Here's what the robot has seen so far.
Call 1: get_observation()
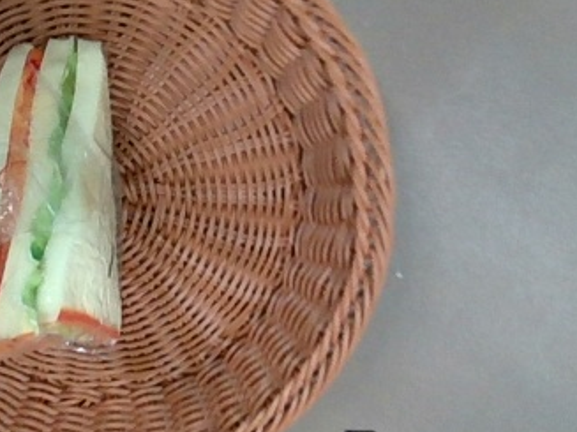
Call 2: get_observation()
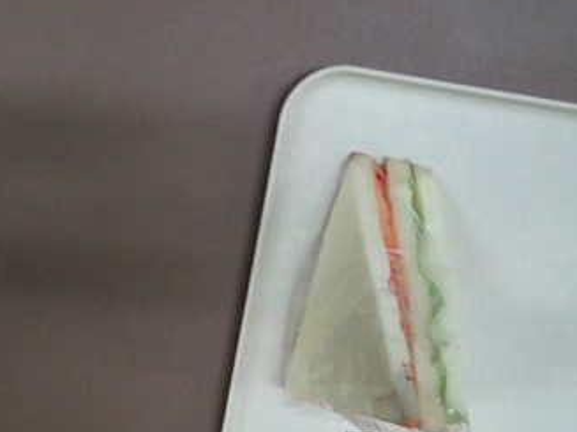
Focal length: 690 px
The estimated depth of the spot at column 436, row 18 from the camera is 38cm.
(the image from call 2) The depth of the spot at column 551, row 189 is 41cm.
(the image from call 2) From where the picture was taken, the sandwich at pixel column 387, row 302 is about 35cm away.
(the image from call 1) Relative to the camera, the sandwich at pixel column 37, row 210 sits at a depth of 26cm.
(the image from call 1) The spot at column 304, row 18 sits 29cm from the camera.
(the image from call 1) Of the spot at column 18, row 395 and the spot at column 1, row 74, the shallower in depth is the spot at column 1, row 74.
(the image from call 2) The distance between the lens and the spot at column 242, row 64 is 38cm.
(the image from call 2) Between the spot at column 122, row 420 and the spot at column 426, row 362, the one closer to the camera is the spot at column 426, row 362.
